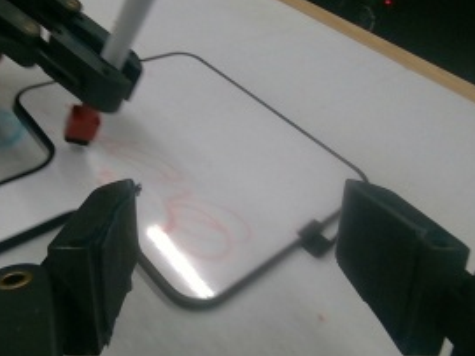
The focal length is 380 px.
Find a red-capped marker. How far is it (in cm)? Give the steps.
Pixel: (83, 121)
Edges: (69, 119), (95, 132)
Apparent size = sqrt((95 - 69)^2 + (132 - 119)^2) = 29 px
Physical size ≈ 1.5 cm
Depth = focal length * physical size / apparent size = 380 * 1.5 / 29 = 19.7 cm
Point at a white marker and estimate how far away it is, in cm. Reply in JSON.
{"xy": [121, 35], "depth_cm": 16.8}
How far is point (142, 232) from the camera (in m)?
0.196
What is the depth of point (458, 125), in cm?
33.5
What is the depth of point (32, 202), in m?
0.198
